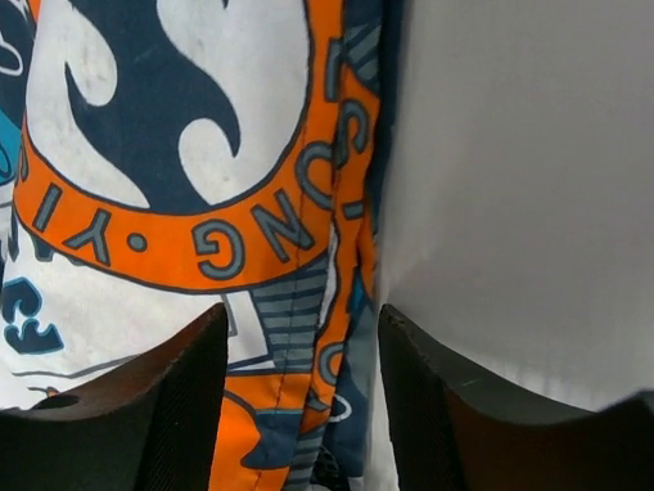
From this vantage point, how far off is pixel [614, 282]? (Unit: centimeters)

11.7 cm

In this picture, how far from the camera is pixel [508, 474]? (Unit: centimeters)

6.5 cm

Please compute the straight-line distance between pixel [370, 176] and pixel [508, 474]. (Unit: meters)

0.096 m

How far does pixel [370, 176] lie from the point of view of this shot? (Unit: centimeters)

14.6 cm

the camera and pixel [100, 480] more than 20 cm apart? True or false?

False

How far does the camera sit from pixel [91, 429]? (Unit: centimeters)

6.6 cm

